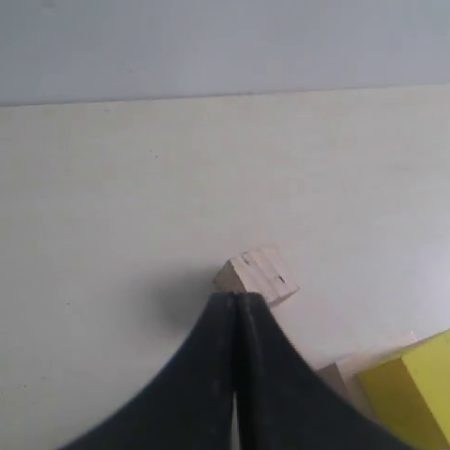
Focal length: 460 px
- Tell me how the hand must move, in its own frame, to be at the yellow cube at <434, 393>. Report lengths in cm.
- Right 12.5 cm, then down 14.5 cm, then forward 13.5 cm
- Determine the left-right offset of the small pale wood cube at <259, 271> from the fingertips. Report lengths in cm.
- Right 1.9 cm
- How far forward must the end effector still travel before its fingertips come level with the small pale wood cube at <259, 271> in cm?
- 25.8 cm
